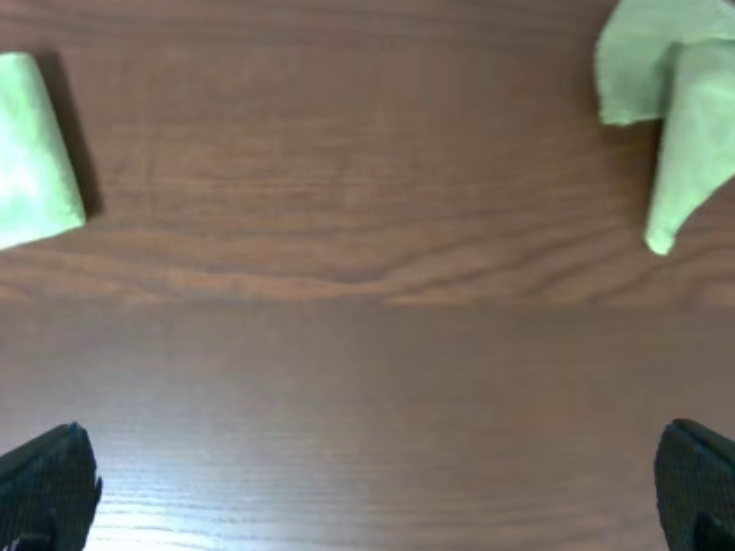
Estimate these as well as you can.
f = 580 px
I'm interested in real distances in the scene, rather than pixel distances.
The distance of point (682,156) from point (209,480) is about 0.388 meters.
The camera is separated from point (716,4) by 0.384 meters.
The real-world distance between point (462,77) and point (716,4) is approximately 0.174 meters.
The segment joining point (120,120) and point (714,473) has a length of 0.427 meters.
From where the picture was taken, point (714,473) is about 0.079 meters away.
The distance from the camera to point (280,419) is 0.396 meters.
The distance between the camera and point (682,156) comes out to 0.392 meters.
